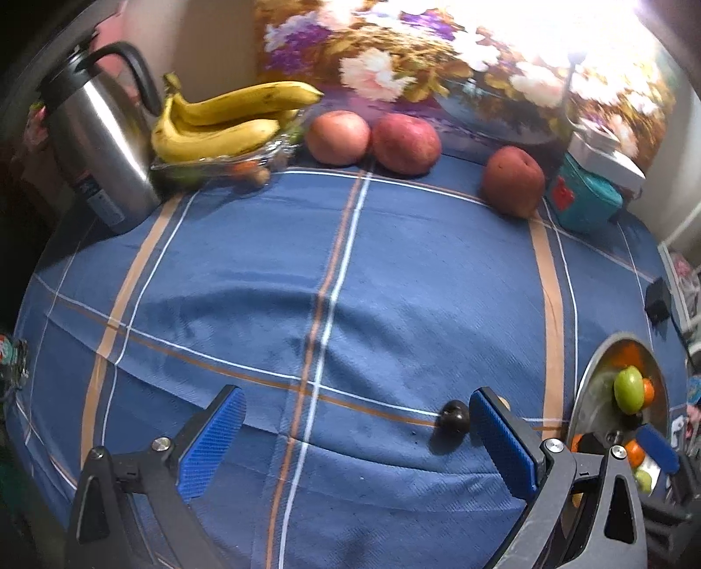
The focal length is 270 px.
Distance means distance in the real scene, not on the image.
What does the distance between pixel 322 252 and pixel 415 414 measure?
0.513ft

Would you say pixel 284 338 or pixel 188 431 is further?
pixel 284 338

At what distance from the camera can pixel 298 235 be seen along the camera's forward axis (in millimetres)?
242

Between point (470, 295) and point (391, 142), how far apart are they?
178 mm

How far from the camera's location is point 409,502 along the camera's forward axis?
0.507 feet

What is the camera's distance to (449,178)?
282 mm

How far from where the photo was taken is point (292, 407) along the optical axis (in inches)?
7.19

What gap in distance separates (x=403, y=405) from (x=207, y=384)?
0.15m

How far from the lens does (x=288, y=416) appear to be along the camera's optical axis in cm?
18.0

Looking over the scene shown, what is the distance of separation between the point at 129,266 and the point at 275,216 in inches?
7.57

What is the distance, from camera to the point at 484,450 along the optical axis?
0.17 m

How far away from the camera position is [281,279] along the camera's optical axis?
22.0 cm

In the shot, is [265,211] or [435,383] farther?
[265,211]

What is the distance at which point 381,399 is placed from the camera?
0.18 meters

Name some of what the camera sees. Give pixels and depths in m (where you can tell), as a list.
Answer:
- plum [454, 418]: 0.162 m
- steel kettle [99, 153]
- teal box [585, 199]

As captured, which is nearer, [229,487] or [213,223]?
[229,487]

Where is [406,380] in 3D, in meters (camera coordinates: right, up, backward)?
(0.039, -0.054, -0.193)

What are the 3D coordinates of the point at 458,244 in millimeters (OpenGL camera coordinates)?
(99, 60, -238)
